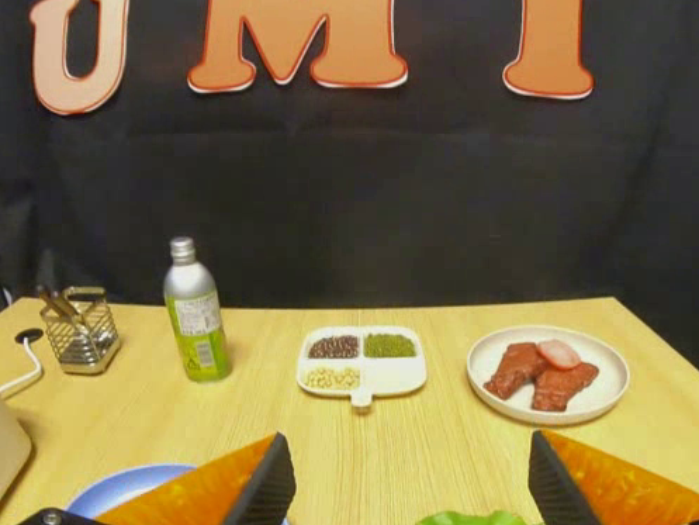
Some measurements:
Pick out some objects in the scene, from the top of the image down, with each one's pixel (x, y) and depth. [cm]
- green white bottle: [191, 299], 47.3 cm
- metal wire basket: [89, 345], 49.0 cm
- red meat piece: [521, 363], 53.6 cm
- white divided tray: [377, 376], 53.2 cm
- red meat piece: [554, 387], 49.0 cm
- white round plate: [590, 404], 47.7 cm

